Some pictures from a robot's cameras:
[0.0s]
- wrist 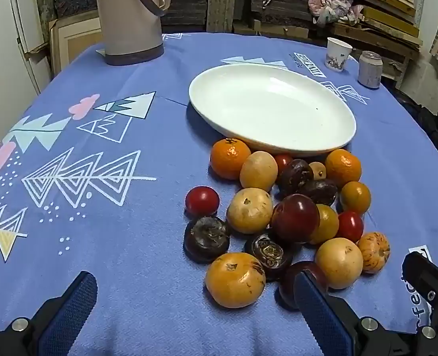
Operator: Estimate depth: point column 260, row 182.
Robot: Point column 260, row 182 appears at a camera distance of 23.3 cm.
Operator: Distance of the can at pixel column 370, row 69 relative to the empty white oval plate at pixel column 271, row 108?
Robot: In the real scene, the empty white oval plate at pixel column 271, row 108 and the can at pixel column 370, row 69 are separated by 36.6 cm, point to point.
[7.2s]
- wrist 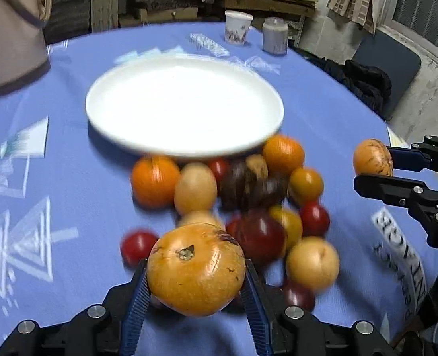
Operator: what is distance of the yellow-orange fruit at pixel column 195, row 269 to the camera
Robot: The range from the camera to the yellow-orange fruit at pixel column 195, row 269 is 9.2 cm.
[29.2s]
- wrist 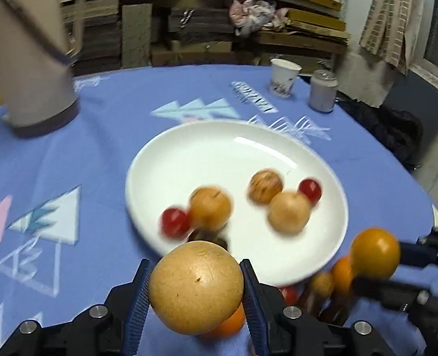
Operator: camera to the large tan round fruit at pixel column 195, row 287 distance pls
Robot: The scene depth at the large tan round fruit at pixel column 195, row 287 is 8.9 cm.
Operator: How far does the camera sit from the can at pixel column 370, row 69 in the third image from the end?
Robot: The distance from the camera to the can at pixel column 370, row 69 in the third image from the end comes out to 49.2 cm.
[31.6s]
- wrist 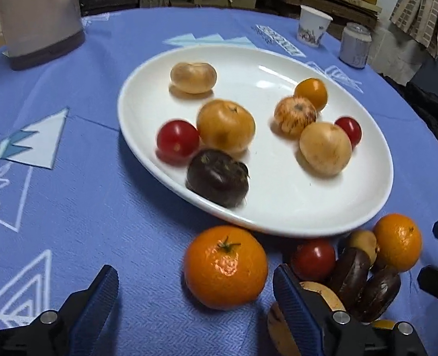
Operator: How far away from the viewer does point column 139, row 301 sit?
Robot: The camera sees point column 139, row 301 at a depth of 12.3 cm.
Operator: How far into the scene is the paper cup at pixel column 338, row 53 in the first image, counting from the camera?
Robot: Seen from the camera, the paper cup at pixel column 338, row 53 in the first image lies at a depth of 54.0 cm.
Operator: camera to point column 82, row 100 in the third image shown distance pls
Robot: Point column 82, row 100 in the third image shown lies at roughly 46.9 cm from the camera.
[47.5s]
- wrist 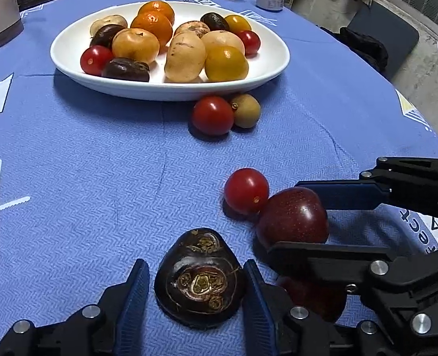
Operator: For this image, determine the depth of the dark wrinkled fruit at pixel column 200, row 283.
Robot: In camera coordinates, the dark wrinkled fruit at pixel column 200, row 283 has a depth of 10.0 cm.
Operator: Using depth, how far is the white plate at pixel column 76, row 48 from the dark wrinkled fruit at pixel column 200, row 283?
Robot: Measured in 3D, the distance from the white plate at pixel column 76, row 48 to the dark wrinkled fruit at pixel column 200, row 283 is 27.2 cm.
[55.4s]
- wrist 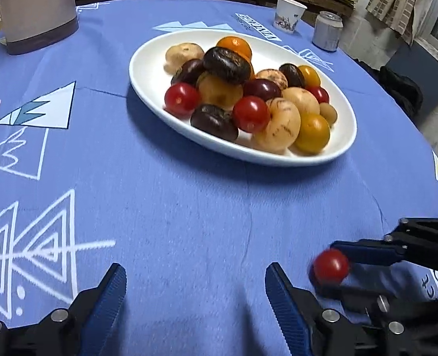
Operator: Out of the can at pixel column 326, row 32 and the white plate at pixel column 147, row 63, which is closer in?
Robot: Between the can at pixel column 326, row 32 and the white plate at pixel column 147, row 63, the one more in the foreground is the white plate.
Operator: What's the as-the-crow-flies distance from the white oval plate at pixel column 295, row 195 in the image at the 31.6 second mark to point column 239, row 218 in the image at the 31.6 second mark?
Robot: The 3D distance between the white oval plate at pixel column 295, row 195 in the image at the 31.6 second mark and point column 239, row 218 in the image at the 31.6 second mark comes to 7.3 cm.
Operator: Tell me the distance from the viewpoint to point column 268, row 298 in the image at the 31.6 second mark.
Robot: Point column 268, row 298 in the image at the 31.6 second mark is at a depth of 13.5 cm.
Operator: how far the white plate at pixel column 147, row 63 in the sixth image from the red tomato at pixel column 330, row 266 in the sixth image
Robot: Measured in 3D, the distance from the white plate at pixel column 147, row 63 in the sixth image to the red tomato at pixel column 330, row 266 in the sixth image is 26.2 cm.
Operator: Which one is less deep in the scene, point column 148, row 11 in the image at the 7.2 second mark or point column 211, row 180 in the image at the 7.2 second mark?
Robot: Comparing how far point column 148, row 11 in the image at the 7.2 second mark and point column 211, row 180 in the image at the 7.2 second mark are from the camera, the nearer is point column 211, row 180 in the image at the 7.2 second mark.
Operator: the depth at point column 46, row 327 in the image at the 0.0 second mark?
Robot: Seen from the camera, point column 46, row 327 in the image at the 0.0 second mark lies at a depth of 5.5 cm.
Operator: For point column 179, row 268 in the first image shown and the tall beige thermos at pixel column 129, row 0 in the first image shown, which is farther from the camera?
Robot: Of point column 179, row 268 in the first image shown and the tall beige thermos at pixel column 129, row 0 in the first image shown, the more remote from the camera is the tall beige thermos at pixel column 129, row 0 in the first image shown.
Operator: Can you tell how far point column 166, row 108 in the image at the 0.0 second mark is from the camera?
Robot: The z-distance from the camera to point column 166, row 108 in the image at the 0.0 second mark is 37.4 cm.
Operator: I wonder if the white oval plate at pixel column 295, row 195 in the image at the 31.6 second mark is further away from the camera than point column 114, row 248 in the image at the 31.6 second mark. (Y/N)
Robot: Y
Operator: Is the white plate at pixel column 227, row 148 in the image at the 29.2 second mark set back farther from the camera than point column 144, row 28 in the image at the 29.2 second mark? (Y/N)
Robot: N
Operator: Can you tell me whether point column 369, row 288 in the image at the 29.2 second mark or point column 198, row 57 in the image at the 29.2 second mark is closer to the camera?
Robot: Of point column 369, row 288 in the image at the 29.2 second mark and point column 198, row 57 in the image at the 29.2 second mark, the one in front from the camera's view is point column 369, row 288 in the image at the 29.2 second mark.
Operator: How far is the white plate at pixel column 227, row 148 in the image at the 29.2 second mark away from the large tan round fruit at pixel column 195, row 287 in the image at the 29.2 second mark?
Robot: distance from the white plate at pixel column 227, row 148 in the image at the 29.2 second mark to the large tan round fruit at pixel column 195, row 287 in the image at the 29.2 second mark is roughly 28.2 cm
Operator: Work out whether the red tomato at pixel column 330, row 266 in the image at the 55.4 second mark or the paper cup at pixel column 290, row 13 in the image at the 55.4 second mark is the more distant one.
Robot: Between the red tomato at pixel column 330, row 266 in the image at the 55.4 second mark and the paper cup at pixel column 290, row 13 in the image at the 55.4 second mark, the greater distance from the camera belongs to the paper cup.
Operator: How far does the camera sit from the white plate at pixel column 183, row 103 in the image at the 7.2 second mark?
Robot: The distance from the camera to the white plate at pixel column 183, row 103 in the image at the 7.2 second mark comes out to 33.1 cm.
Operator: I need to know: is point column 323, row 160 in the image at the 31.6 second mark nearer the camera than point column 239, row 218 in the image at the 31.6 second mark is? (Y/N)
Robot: N
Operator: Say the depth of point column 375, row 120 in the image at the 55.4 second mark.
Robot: Point column 375, row 120 in the image at the 55.4 second mark sits 33.4 cm from the camera.
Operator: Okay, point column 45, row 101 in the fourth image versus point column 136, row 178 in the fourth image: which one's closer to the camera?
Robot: In the comparison between point column 45, row 101 in the fourth image and point column 136, row 178 in the fourth image, the closer to the camera is point column 136, row 178 in the fourth image.
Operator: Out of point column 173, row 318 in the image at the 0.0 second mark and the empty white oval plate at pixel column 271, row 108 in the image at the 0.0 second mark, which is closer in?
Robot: Comparing point column 173, row 318 in the image at the 0.0 second mark and the empty white oval plate at pixel column 271, row 108 in the image at the 0.0 second mark, the smaller distance from the camera belongs to point column 173, row 318 in the image at the 0.0 second mark.
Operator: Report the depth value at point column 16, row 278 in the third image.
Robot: From the lens, point column 16, row 278 in the third image is about 17.4 cm away.
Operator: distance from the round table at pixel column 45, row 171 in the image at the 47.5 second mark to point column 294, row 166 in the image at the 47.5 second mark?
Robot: The straight-line distance between the round table at pixel column 45, row 171 in the image at the 47.5 second mark and point column 294, row 166 in the image at the 47.5 second mark is 18.4 cm.
